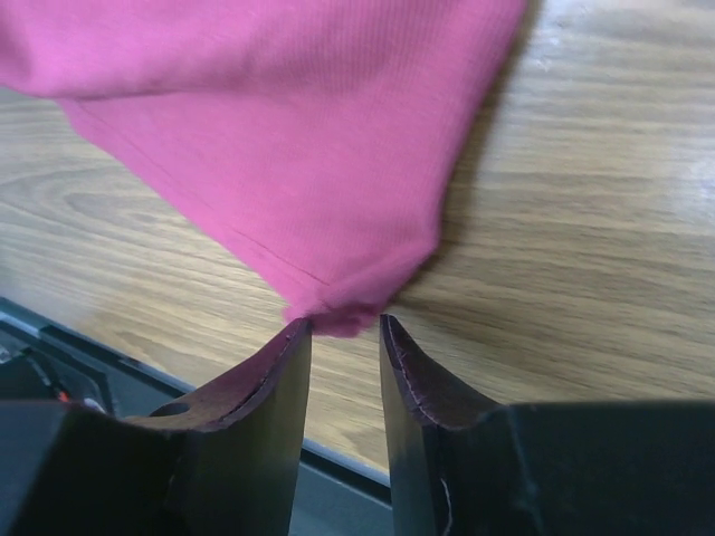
Of pixel <619, 274> and pixel <341, 448>, the one sitting further away is pixel <341, 448>.
With pixel <521, 41> set to zero depth, pixel <331, 243> sits at 53 mm.
Of pixel <539, 208> and pixel <374, 229>, the one nearer the lens is pixel <539, 208>.
The vector from pixel <341, 448> to pixel <619, 274> has a length of 150 mm.
A string stretched from pixel <374, 229> to pixel <331, 243> would measure 21 mm.
Seen from the camera, pixel <6, 273> lies at a depth of 373 mm.
The segment joining pixel <539, 208> and pixel <6, 273> has a length of 433 mm.
